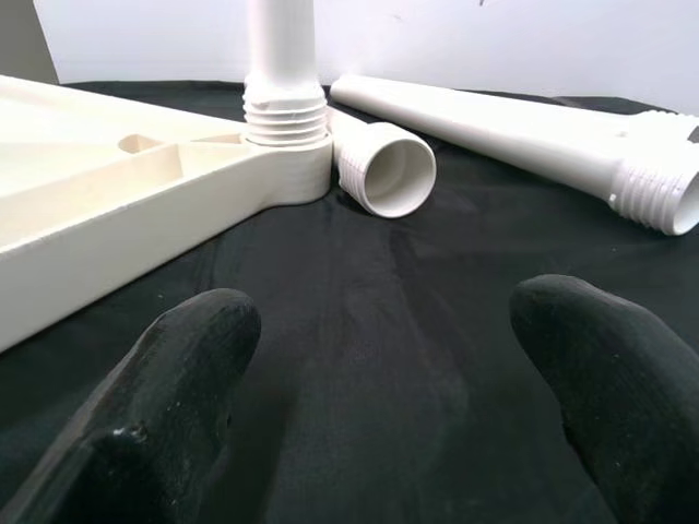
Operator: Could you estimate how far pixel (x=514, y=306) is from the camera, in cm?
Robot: Roughly 10.4 cm from the viewpoint.
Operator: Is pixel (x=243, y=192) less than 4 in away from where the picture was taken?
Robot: nope
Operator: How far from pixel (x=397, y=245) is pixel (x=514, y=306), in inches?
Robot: I get 5.2 in.
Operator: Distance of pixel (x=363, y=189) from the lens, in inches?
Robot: Its depth is about 9.5 in.
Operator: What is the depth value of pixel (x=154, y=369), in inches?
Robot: Close to 2.5 in.
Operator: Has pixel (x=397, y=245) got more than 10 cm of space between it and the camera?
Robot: yep
